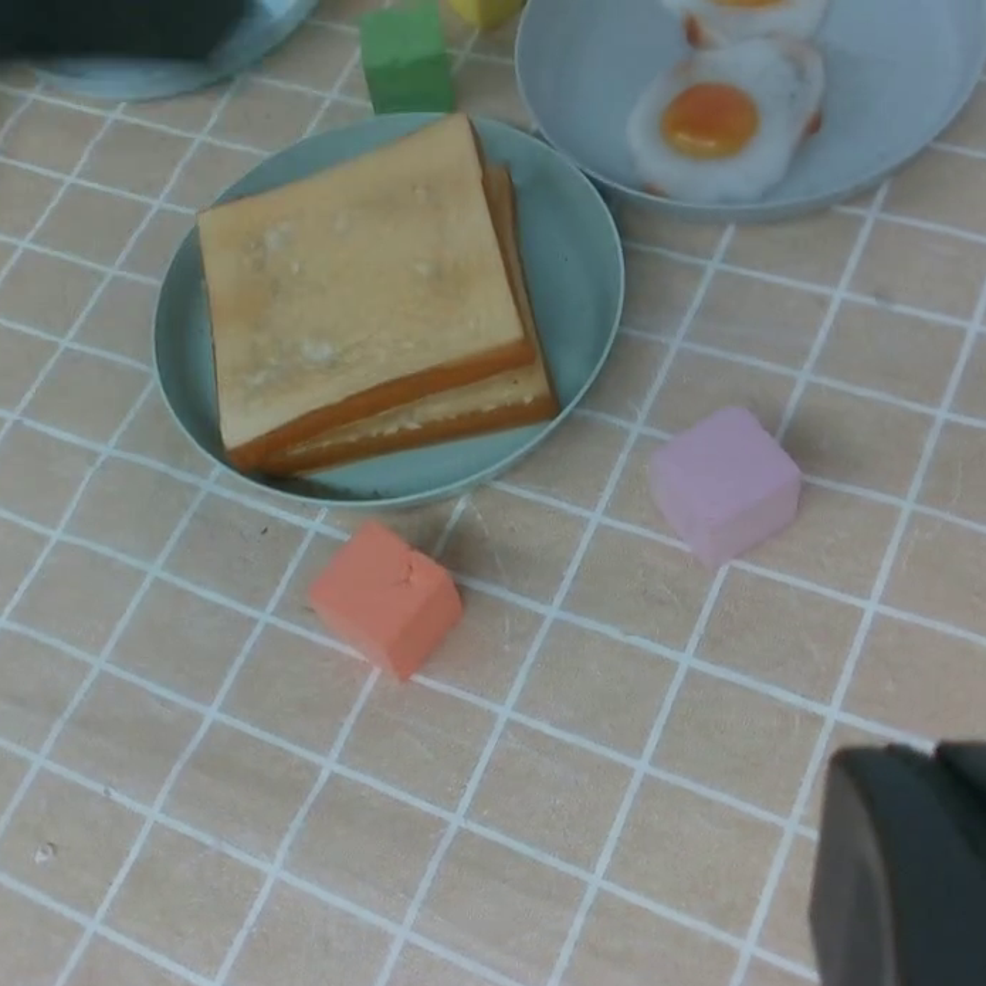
(1) What's the grasp width for the pink cube at x=725, y=473? Measure in m. A rough figure will do. Answer in JSON.
Solution: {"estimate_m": 0.04}
(2) What distance is the pink cube at x=725, y=473 from the camera at? Measure in m. A rough figure will do. Answer in JSON.
Solution: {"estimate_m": 0.42}
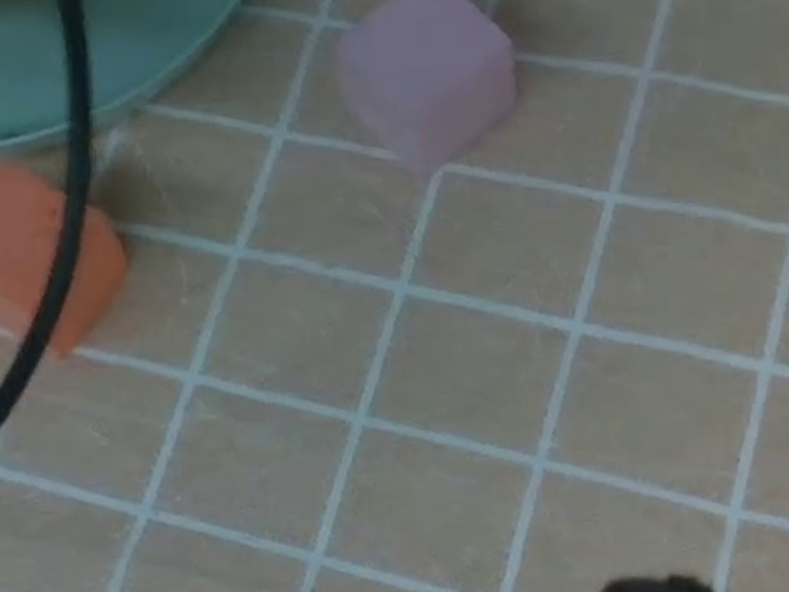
(3) What distance is the pink cube at x=424, y=60 from the camera at? Measure in m. A rough figure will do. Answer in JSON.
Solution: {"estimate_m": 0.42}
